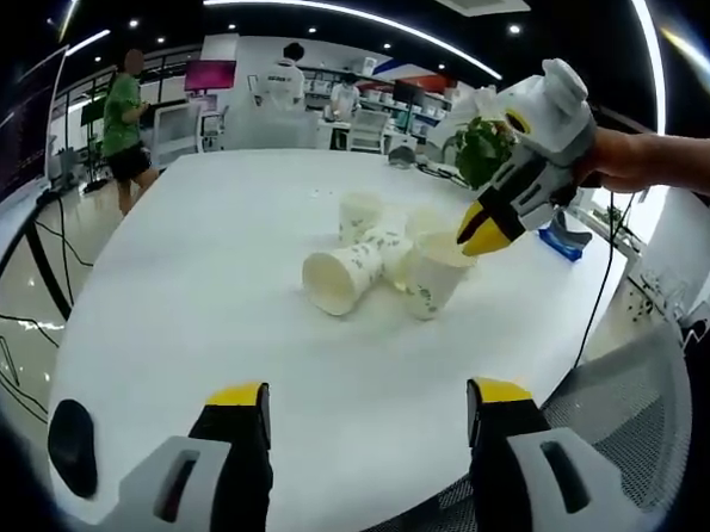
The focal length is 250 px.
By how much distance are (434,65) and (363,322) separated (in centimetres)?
515.9

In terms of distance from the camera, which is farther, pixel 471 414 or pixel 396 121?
pixel 396 121

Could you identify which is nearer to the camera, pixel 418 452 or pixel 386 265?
pixel 418 452

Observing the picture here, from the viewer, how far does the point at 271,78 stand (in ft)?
5.334

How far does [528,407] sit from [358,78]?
4.970 metres

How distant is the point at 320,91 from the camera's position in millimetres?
3610

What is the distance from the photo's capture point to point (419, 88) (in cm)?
284.4

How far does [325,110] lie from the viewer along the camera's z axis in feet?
12.291

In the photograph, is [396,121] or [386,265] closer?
[386,265]

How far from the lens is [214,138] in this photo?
2.295 metres

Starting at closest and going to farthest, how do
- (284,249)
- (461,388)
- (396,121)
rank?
(461,388) → (284,249) → (396,121)

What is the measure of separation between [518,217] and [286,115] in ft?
3.621

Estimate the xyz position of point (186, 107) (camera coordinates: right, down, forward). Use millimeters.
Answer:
(-1213, -1110, 1218)

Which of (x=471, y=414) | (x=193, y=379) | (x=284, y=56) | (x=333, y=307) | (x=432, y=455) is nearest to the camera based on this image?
(x=471, y=414)

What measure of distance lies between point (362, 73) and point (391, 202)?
4485 millimetres

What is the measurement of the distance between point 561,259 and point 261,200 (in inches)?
32.16

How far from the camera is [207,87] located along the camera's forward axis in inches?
67.05

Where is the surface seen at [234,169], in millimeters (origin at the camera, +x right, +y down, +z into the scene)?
(-377, -296, 677)

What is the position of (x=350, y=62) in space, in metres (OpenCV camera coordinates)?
(-0.144, -3.655, 3.441)

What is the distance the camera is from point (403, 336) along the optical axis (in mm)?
277

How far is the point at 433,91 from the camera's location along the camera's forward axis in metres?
3.767

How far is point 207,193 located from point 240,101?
2579 mm

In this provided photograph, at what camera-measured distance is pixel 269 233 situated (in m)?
0.412
